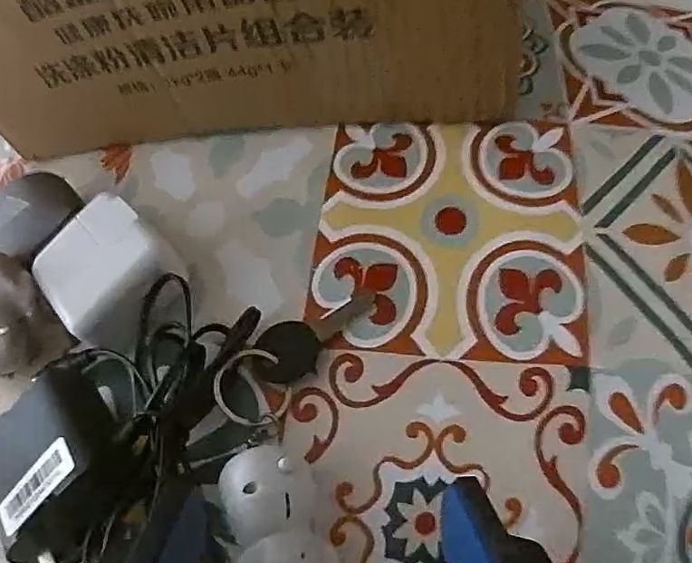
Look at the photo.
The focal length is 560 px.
Looking at this photo, what's the depth of pixel (595, 556)? In centimeters, please.
12.9

Looking at this photo, what's the depth of pixel (214, 275)? In centimeters, please.
19.3

Looking at this photo, what's the depth of pixel (630, 383)? In centimeters, please.
15.0

Looking at this photo, what's the depth of pixel (580, 87)? In centimeters, please.
20.7

Looking at this photo, what's the depth of pixel (653, 244)? In centimeters, please.
16.9

Looking at this photo, what's the depth of pixel (314, 498)? In centimeters, please.
13.7

Find the depth of pixel (680, 43). In centimeters, please.
21.4

